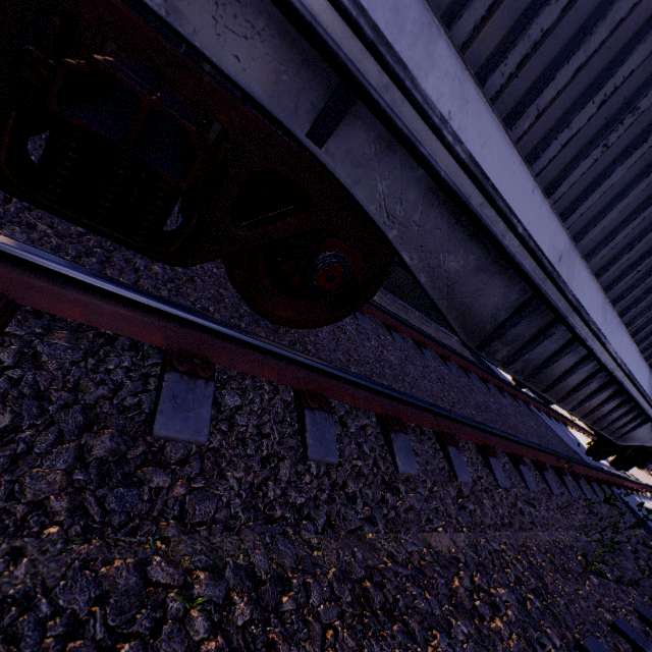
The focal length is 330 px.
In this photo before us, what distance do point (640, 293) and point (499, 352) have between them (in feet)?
5.21

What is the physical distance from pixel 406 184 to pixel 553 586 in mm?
2933

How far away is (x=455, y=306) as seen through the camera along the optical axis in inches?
83.4

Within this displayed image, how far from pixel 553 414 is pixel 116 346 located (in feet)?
36.8

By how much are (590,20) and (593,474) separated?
7160 mm

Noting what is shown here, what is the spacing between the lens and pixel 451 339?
31.8 feet

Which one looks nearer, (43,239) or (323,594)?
(323,594)

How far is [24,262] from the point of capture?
118 cm

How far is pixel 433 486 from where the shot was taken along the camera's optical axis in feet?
7.63

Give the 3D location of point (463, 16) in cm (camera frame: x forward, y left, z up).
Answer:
(126, -53, 120)

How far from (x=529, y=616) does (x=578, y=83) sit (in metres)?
2.88

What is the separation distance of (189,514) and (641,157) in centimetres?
309

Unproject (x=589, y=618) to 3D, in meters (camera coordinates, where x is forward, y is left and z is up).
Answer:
(2.23, -1.80, -2.00)

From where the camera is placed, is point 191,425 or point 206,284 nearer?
point 191,425

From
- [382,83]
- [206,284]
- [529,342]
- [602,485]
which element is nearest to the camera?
[382,83]

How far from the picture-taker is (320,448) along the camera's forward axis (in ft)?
5.79

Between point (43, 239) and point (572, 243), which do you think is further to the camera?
point (572, 243)

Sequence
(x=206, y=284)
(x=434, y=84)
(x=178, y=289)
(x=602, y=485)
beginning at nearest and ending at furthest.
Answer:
(x=434, y=84), (x=178, y=289), (x=206, y=284), (x=602, y=485)

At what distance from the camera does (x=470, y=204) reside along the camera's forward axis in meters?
1.52

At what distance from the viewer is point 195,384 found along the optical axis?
1460mm

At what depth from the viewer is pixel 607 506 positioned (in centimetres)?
535

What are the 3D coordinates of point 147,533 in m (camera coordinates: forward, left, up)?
(1.05, 0.57, -0.67)

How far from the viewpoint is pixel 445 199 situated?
1626 millimetres
